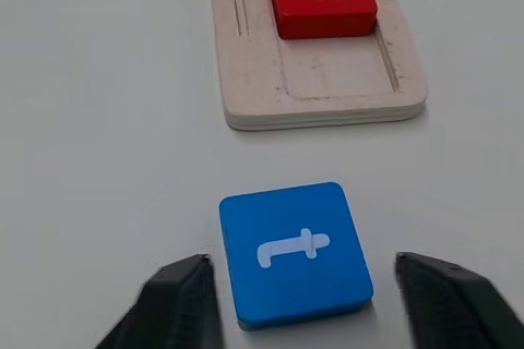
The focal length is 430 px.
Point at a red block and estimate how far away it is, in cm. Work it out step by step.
Pixel: (320, 1)
Edge pixels: (273, 2), (376, 2)
Size in pixels = 376 - 273 = 103 px
Real size ≈ 3.3 cm
Distance from the camera = focal length × real size / size in pixels = 430 × 3.3 / 103 = 13.8 cm
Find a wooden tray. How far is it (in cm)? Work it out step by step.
Pixel: (280, 83)
Edge pixels: (217, 49), (410, 35)
Size in pixels = √((410 - 217)² + (49 - 35)²) = 194 px
Real size ≈ 6.3 cm
Distance from the camera = focal length × real size / size in pixels = 430 × 6.3 / 194 = 14.0 cm
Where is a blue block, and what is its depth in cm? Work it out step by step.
Pixel: (296, 261)
Edge pixels: (285, 189), (308, 319)
Size in pixels = √((308 - 285)² + (319 - 189)²) = 132 px
Real size ≈ 3.2 cm
Distance from the camera = focal length × real size / size in pixels = 430 × 3.2 / 132 = 10.4 cm
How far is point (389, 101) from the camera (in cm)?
12.8
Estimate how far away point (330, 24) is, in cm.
13.6
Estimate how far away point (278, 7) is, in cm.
13.4
